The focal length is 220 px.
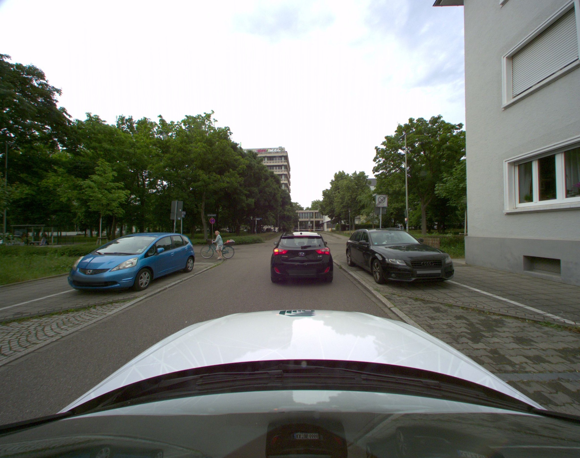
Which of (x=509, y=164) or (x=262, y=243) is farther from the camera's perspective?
(x=262, y=243)

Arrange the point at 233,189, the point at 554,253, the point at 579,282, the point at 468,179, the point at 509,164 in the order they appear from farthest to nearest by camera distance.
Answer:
the point at 233,189, the point at 468,179, the point at 509,164, the point at 554,253, the point at 579,282

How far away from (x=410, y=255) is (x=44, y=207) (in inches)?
1841

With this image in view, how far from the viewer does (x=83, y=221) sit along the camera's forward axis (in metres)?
31.1

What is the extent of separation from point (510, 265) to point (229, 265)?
989 cm

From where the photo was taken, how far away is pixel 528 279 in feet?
17.7

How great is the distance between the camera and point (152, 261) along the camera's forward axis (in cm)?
622

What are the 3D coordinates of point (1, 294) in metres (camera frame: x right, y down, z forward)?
(-7.15, 1.61, 5.30)

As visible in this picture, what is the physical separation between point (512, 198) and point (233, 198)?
1219 inches

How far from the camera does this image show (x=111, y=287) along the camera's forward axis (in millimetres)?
5255

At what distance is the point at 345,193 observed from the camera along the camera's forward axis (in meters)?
41.9

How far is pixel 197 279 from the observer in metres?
7.15

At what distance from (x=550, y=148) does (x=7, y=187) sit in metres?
15.9

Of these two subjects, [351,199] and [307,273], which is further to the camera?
[351,199]

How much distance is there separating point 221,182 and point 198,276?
61.1ft

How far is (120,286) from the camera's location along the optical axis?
17.6ft

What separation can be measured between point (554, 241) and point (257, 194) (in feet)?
85.7

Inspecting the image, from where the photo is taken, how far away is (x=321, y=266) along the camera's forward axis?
571 cm

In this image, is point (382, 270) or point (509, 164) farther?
point (509, 164)

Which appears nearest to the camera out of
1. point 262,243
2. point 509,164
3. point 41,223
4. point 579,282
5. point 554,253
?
point 579,282

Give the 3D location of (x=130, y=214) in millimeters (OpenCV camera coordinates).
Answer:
(-19788, -1587, 26194)

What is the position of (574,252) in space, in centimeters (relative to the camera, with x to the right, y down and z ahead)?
(627, 55, 485)

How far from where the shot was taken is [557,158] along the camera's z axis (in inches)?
212
